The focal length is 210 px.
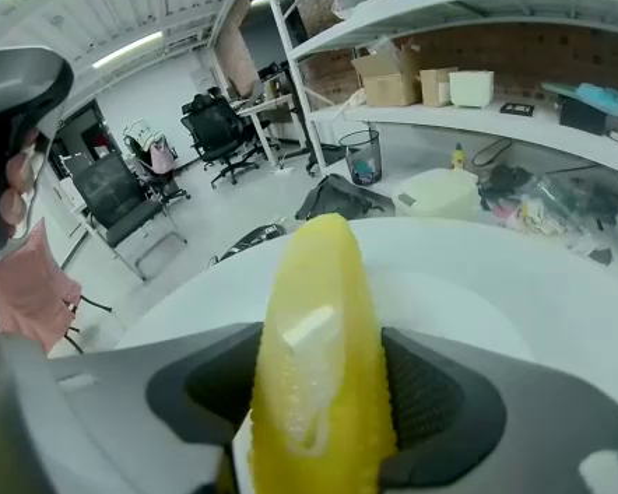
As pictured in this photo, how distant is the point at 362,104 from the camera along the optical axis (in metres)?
0.969

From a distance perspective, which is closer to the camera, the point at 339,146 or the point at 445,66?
the point at 445,66

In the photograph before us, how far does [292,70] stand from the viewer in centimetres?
104.0

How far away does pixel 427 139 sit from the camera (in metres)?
1.165

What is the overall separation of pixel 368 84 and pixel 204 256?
1477 mm

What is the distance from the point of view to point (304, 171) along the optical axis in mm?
1970

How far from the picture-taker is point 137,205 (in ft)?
5.018

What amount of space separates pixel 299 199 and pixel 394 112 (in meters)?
0.993

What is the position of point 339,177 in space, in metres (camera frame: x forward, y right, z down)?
(1.339, 0.199, -0.466)

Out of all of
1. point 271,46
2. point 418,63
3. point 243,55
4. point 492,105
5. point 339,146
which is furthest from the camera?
point 243,55

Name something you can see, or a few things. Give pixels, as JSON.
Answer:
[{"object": "round white plate", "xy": [459, 311]}, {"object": "yellow corn cob", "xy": [311, 347]}]

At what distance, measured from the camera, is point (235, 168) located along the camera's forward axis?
107.53 inches

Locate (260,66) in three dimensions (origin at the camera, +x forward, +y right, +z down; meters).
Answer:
(1.657, -0.521, -1.795)

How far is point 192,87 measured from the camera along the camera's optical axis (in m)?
3.611

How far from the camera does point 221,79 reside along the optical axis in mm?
3750

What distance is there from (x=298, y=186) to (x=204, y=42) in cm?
452.0

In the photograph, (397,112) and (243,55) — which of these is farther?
(243,55)

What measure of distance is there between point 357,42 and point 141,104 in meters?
4.934
